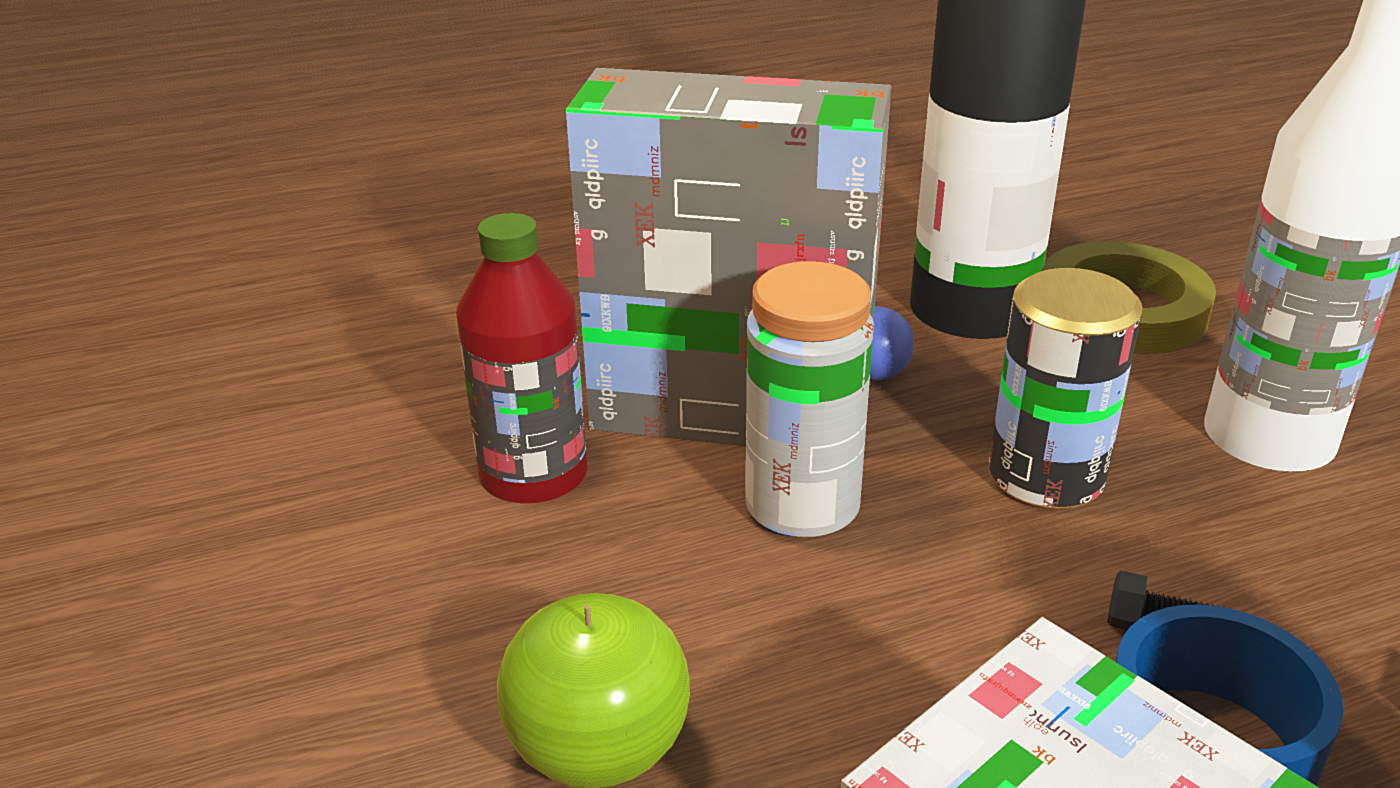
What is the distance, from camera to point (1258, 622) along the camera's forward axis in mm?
577

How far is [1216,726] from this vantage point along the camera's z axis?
1.524 feet

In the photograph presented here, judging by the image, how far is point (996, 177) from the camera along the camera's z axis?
803 millimetres

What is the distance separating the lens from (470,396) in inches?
27.81

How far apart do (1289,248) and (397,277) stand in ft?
1.971

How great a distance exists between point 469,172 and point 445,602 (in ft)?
1.754

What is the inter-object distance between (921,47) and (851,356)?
0.808 m

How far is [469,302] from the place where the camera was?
0.677 metres

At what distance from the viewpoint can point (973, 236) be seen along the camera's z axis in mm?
829

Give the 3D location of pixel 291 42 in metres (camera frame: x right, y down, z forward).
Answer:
(-0.441, -0.379, 1.384)

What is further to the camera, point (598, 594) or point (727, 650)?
point (727, 650)

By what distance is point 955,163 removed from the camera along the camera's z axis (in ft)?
2.657

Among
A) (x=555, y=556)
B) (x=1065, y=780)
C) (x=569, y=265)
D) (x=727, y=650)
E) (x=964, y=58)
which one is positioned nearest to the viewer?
(x=1065, y=780)

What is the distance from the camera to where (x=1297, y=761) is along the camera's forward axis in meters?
0.514

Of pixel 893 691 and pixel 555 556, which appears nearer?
pixel 893 691

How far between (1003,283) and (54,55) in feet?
3.481

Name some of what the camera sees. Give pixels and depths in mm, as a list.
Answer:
- box (708, 228): 694 mm
- can (1063, 386): 670 mm

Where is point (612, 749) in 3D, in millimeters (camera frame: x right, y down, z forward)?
(-36, 145, 525)
